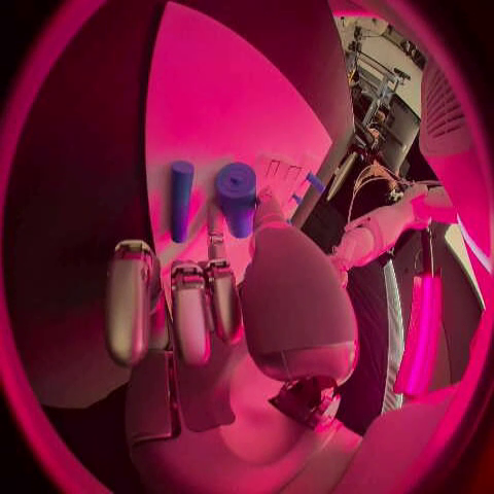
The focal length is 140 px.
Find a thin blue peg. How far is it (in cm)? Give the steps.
Position in the image: (181, 201)
Edges: (180, 242), (182, 162)
Size in pixels = sqrt((182 - 180)^2 + (242 - 162)^2) = 80 px
Real size ≈ 4.7 cm
Distance from the camera = focal length * real size / size in pixels = 140 * 4.7 / 80 = 8.2 cm
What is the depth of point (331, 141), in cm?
27.4
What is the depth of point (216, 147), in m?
0.094
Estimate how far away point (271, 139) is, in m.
0.128
